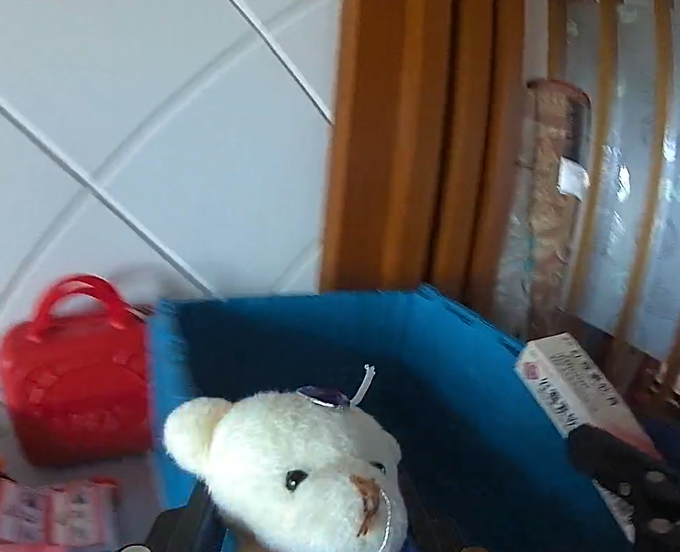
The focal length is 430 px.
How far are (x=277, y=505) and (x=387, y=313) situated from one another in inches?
22.30

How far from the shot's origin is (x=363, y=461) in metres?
0.088

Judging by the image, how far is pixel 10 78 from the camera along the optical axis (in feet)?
1.597

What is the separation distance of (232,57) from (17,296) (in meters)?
0.558

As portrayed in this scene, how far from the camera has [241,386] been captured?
563mm

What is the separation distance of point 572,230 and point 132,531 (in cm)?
128.9

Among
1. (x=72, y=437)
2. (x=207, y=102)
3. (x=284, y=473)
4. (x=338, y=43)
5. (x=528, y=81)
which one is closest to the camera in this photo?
(x=284, y=473)

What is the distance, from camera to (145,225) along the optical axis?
696 mm

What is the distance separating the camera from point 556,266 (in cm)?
114.1

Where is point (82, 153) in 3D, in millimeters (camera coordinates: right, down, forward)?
(-406, -220, 598)

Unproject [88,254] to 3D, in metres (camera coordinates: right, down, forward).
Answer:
(-0.419, -0.054, 0.646)

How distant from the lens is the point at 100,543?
1.263ft

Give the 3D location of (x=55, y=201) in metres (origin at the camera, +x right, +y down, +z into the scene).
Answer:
(-0.453, -0.145, 0.591)

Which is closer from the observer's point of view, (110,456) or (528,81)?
(110,456)

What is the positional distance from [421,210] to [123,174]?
55.3 centimetres

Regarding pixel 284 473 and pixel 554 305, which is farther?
pixel 554 305

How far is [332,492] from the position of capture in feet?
0.259

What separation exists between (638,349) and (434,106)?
3.293 ft

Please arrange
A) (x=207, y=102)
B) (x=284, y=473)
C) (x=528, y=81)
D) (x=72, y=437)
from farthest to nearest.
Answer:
(x=528, y=81), (x=207, y=102), (x=72, y=437), (x=284, y=473)

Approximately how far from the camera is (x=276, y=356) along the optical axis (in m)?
0.577

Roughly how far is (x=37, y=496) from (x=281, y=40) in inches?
33.95

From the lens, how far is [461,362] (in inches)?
21.81

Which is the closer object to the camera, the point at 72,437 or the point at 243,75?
the point at 72,437
